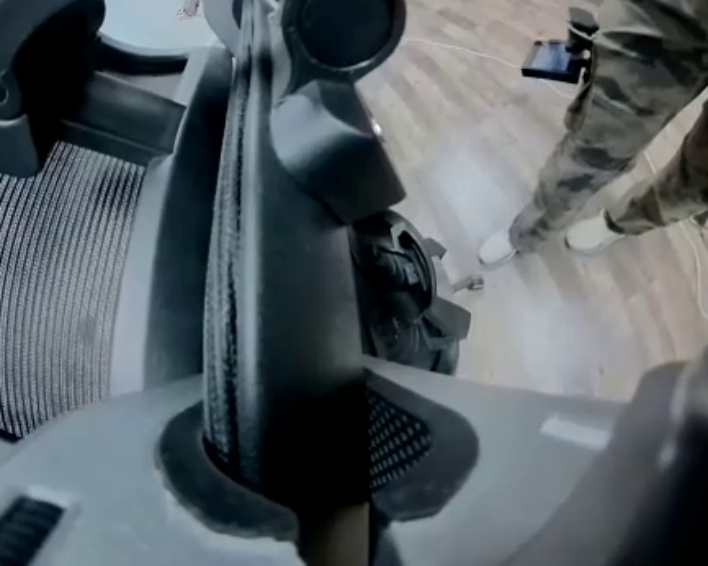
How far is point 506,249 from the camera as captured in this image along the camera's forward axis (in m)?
0.874

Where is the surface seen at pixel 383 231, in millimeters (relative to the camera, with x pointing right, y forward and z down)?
(35, 282, -59)

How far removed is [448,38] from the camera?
1.027 meters

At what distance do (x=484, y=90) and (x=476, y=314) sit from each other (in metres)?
1.043

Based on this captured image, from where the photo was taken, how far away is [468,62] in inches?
38.44

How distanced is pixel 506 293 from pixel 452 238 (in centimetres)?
29.9

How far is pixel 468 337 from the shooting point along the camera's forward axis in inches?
36.63

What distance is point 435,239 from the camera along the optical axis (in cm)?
102.7

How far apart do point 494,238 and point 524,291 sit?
22.4cm

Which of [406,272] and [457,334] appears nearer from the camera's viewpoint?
[406,272]

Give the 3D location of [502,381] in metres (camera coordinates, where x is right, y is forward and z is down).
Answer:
(0.537, 0.846, 0.365)

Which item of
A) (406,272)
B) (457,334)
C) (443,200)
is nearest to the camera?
(406,272)

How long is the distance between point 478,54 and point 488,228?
99.0cm

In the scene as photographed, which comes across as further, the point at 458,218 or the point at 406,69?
the point at 406,69

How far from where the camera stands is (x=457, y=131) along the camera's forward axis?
1.006m

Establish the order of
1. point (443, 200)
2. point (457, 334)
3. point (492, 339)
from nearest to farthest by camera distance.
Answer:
point (457, 334)
point (492, 339)
point (443, 200)

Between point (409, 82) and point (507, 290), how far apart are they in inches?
47.43

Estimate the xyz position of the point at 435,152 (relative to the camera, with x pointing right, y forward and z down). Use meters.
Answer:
(0.403, 1.050, -0.591)

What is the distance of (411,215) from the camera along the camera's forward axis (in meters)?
1.086

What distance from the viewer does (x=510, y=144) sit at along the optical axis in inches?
35.06

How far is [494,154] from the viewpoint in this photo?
92.6 centimetres

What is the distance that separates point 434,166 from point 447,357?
2.919 feet
